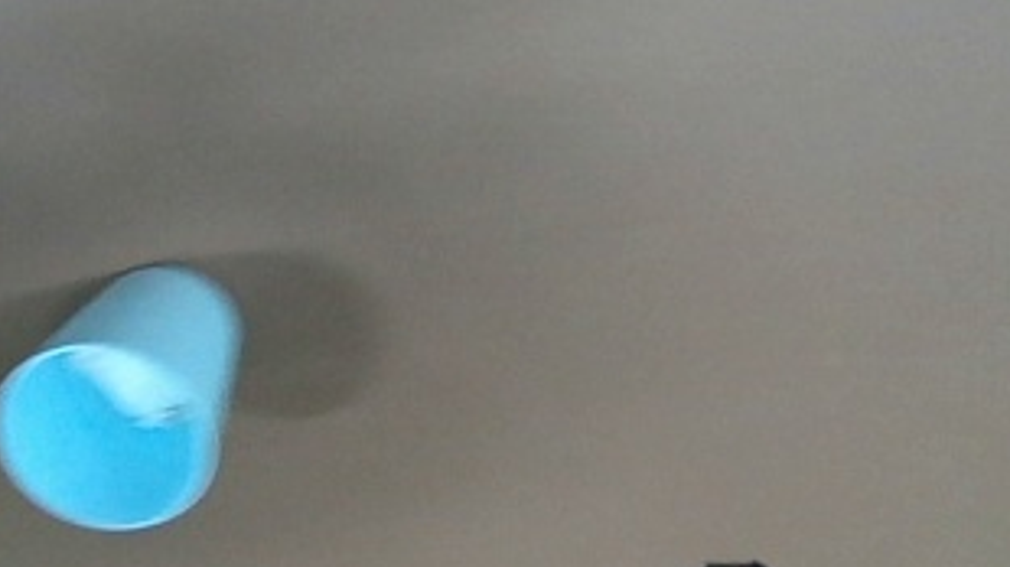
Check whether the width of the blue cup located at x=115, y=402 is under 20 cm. yes
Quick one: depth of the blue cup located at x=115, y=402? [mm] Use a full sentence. The depth of the blue cup located at x=115, y=402 is 492 mm.
